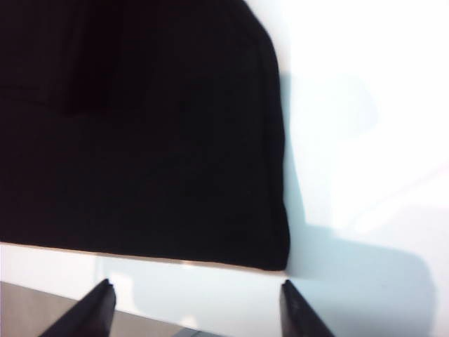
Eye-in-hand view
Before approaching the black cloth @ (142, 128), the arm must first move 3.9 cm to the left and 1.1 cm up.
Looking down the gripper's axis, the fingertips are behind the black cloth @ (142, 128) by 9.3 cm.
